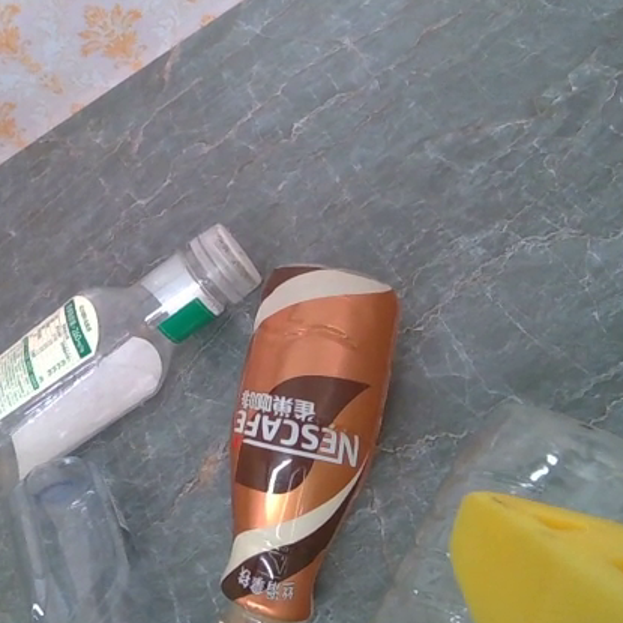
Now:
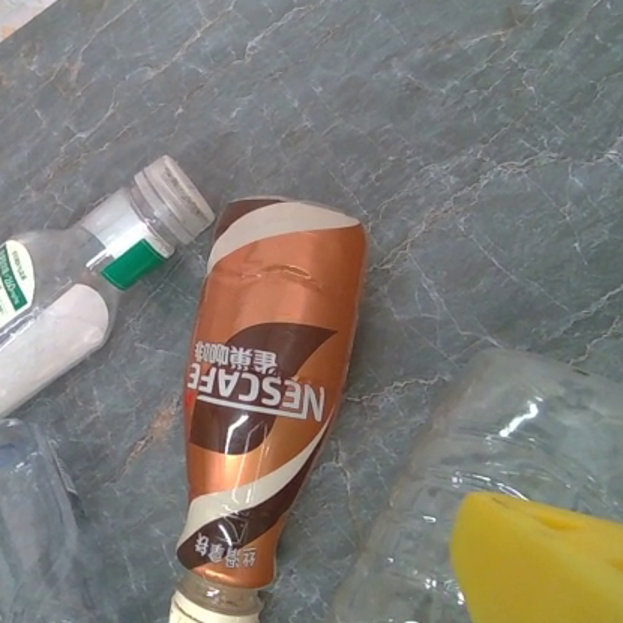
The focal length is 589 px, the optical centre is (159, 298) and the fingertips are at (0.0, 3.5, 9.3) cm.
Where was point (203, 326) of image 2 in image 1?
[249, 377]
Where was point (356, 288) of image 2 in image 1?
[389, 348]
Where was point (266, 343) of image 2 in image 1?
[306, 393]
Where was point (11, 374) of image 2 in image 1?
[72, 417]
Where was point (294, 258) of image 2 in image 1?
[332, 319]
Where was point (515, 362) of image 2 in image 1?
[532, 417]
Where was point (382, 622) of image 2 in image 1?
out of view
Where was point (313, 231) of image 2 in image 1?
[349, 296]
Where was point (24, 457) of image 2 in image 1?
[80, 494]
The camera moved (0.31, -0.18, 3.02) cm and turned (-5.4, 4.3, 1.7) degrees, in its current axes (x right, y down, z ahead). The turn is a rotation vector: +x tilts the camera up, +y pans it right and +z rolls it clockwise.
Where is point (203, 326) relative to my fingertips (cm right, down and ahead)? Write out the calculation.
Match in image 1: (249, 377)
Lens distortion: small
Corrected for the turn = (249, 377) rotated by (5.4, -4.3, -1.7) degrees = (205, 319)
Shift in y = 319 - 326 = -7 px, too small to triangulate
Depth by eye ≈ 21.4 cm
Right of the camera = (x - centre x) * depth / focal length = (203 - 159) * 21.4 / 589 = 1.6 cm
Down from the camera = (y - centre y) * depth / focal length = (326 - 298) * 21.4 / 589 = 1.0 cm
Offset = (right, down, depth) - fingertips = (1.6, 1.0, 21.4) - (0.0, 3.5, 9.3) = (1.6, -2.5, 12.1) cm
Would the fingertips close on that exact spot? no
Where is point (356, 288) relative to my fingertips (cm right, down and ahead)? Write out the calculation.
Match in image 1: (389, 348)
Lens distortion: small
Corrected for the turn = (389, 348) rotated by (5.4, -4.3, -1.7) degrees = (339, 286)
Shift in x = 339 - 356 = -17 px
Pixels from centre = 339 - 159 = 180 px
Depth = (focal length * move right - pixels from centre * move ahead) / shift = (589 * 0.31 - 180 * 3.02) / (-17) = (182.59 - 543.6) / (-17) = -361.01 / (-17) = 21.2 cm
Right of the camera = (x - centre x) * depth / focal length = (356 - 159) * 21.2 / 589 = 7.1 cm
Down from the camera = (y - centre y) * depth / focal length = (288 - 298) * 21.2 / 589 = -0.4 cm
Offset = (right, down, depth) - fingertips = (7.1, -0.4, 21.2) - (0.0, 3.5, 9.3) = (7.1, -3.9, 11.9) cm
Would the fingertips close on that exact spot? no
